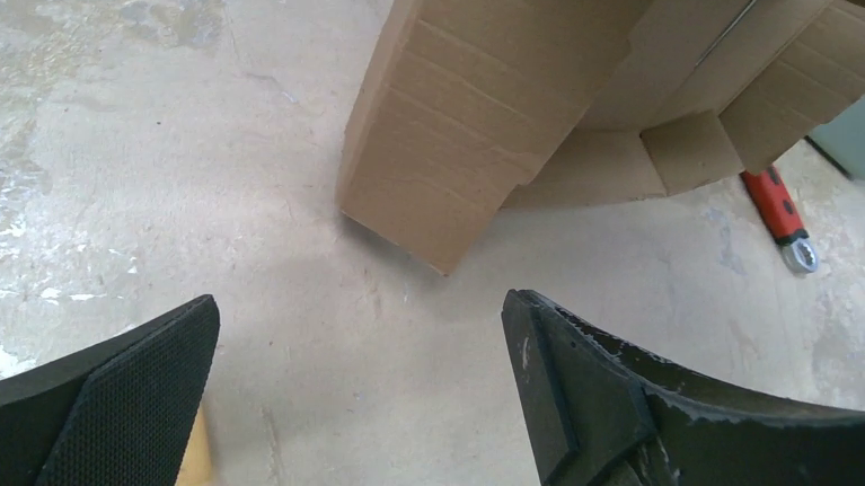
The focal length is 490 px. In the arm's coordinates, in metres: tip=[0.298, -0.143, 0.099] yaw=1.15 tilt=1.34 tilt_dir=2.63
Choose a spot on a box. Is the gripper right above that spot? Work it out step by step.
Box: at (597, 73)
Where the gripper would land: (304, 354)
Error right in the image ~ 0.049 m
Error up in the image ~ 0.057 m
Image right, in the arm's axes = (cos(yaw), sin(yaw)) = (cos(1.15), sin(1.15)) = (0.408, 0.913)
Image up, in the arm's axes = (-sin(yaw), cos(yaw)) = (-0.913, 0.408)
Move = error right * image right + error up * image up = 0.049 * (0.408, 0.913) + 0.057 * (-0.913, 0.408) = (-0.032, 0.068) m
Target = tip + move = (0.298, -0.143) + (-0.032, 0.068) = (0.266, -0.075) m
Length of the move = sqrt((-0.032)**2 + 0.068**2) = 0.075 m
Lined up (within 0.02 m)? 0.075 >= 0.02, so no
